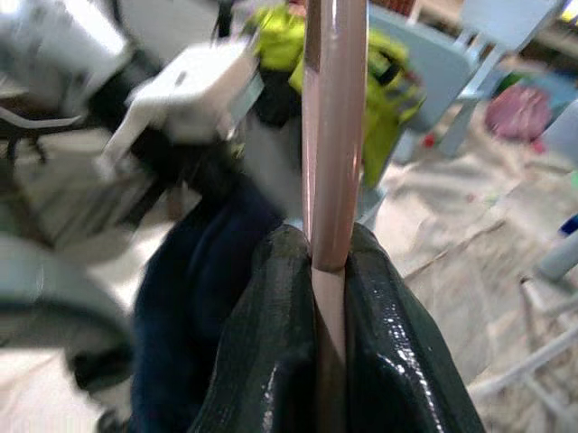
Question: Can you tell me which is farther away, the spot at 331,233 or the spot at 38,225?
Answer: the spot at 38,225

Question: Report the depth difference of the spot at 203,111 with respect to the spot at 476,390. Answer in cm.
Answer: -68.8 cm

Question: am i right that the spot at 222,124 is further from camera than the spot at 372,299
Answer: yes

